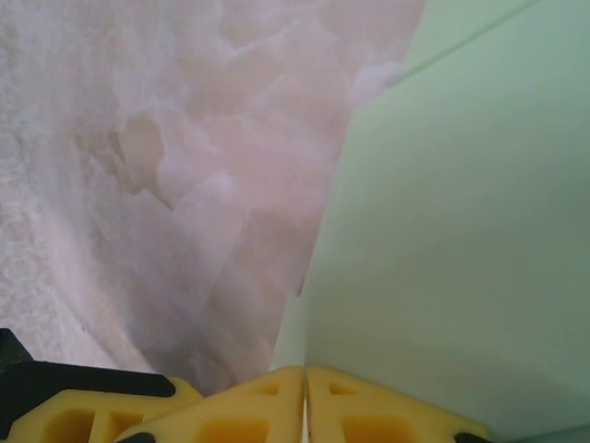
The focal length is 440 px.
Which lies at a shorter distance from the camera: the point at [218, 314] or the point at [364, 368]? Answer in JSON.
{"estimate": "point at [364, 368]"}
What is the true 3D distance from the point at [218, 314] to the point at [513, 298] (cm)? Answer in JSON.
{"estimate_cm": 8}
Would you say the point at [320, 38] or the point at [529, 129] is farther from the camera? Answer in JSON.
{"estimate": "point at [320, 38]"}
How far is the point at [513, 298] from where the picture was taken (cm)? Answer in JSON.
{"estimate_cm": 6}
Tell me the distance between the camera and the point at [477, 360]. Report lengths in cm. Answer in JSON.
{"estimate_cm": 7}
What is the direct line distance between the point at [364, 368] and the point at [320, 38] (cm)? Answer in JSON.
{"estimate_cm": 6}
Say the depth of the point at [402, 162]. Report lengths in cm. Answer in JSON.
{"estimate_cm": 7}
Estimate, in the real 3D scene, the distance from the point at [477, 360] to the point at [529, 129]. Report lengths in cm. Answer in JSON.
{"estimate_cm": 4}
